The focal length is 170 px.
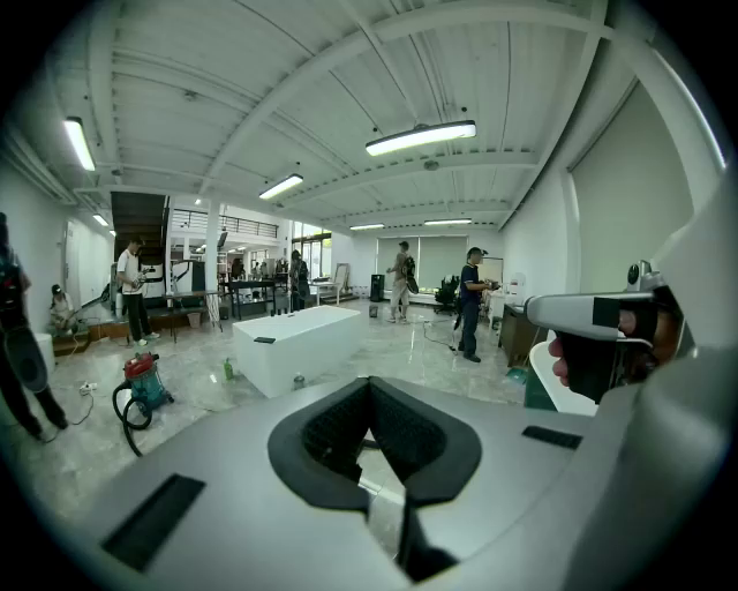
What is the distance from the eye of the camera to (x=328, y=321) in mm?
1969

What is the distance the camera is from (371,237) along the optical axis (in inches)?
209.51

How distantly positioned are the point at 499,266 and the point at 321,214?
209.72 inches

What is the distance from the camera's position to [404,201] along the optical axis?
147.05 inches

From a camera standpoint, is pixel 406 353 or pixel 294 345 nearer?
pixel 294 345

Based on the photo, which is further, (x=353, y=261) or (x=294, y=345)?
(x=353, y=261)

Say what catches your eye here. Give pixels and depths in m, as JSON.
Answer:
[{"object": "white block counter", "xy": [300, 341], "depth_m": 1.540}]

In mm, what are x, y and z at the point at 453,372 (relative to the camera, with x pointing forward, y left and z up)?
(1903, -1067, -969)

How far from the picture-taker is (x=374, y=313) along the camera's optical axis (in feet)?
13.757

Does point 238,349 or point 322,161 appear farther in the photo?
point 322,161

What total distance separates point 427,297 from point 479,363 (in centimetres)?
344.5

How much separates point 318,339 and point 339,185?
8.820ft

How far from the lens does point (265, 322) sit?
68.63 inches

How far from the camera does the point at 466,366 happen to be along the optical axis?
2.011 metres

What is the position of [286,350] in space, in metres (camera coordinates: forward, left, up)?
(1.408, 0.697, -0.499)

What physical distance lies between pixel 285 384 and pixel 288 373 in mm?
117

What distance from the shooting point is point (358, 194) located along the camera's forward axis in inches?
135.81

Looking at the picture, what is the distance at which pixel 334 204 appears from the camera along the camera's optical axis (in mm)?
4014
